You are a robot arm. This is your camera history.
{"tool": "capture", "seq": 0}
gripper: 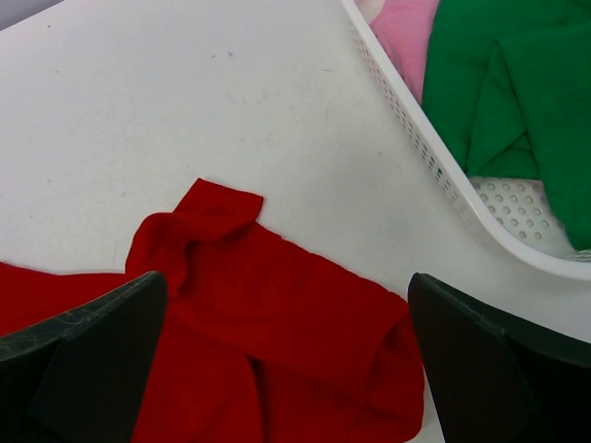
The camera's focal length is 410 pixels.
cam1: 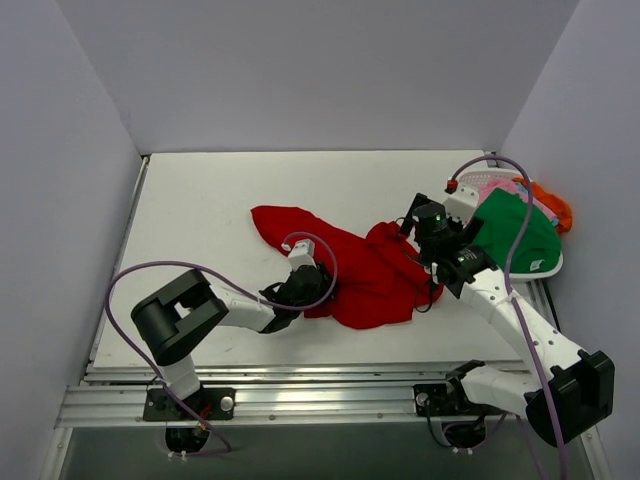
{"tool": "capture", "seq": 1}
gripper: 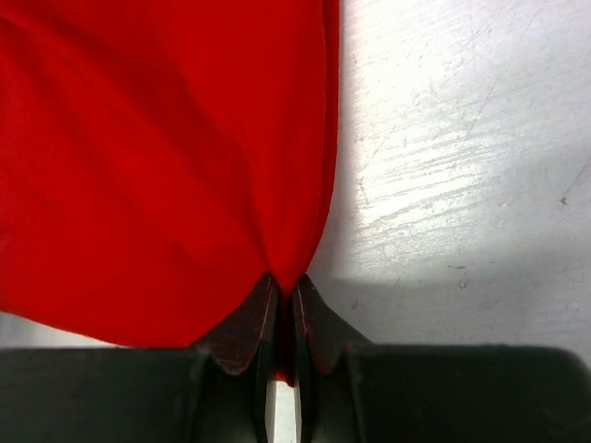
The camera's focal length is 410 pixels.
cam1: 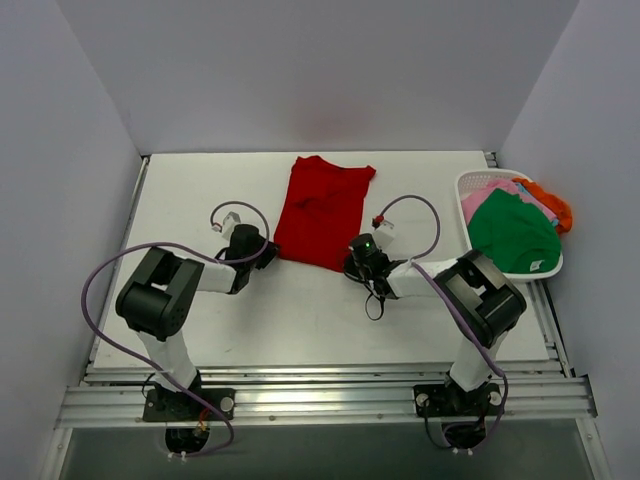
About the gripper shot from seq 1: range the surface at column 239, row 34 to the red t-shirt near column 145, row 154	6.3 cm
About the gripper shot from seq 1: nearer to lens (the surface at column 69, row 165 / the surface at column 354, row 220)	the surface at column 354, row 220
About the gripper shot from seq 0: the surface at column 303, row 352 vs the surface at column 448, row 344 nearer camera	the surface at column 448, row 344
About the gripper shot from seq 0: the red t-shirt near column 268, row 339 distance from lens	31.0 cm
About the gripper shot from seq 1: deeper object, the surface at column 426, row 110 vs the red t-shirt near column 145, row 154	the red t-shirt near column 145, row 154
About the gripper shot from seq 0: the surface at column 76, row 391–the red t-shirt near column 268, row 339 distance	23.0 cm
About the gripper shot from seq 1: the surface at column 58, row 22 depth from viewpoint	18.7 cm
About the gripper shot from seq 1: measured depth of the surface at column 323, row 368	3.9 cm
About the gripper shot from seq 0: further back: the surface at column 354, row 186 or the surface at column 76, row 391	the surface at column 354, row 186
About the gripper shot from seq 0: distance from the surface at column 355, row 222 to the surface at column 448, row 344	24.6 cm
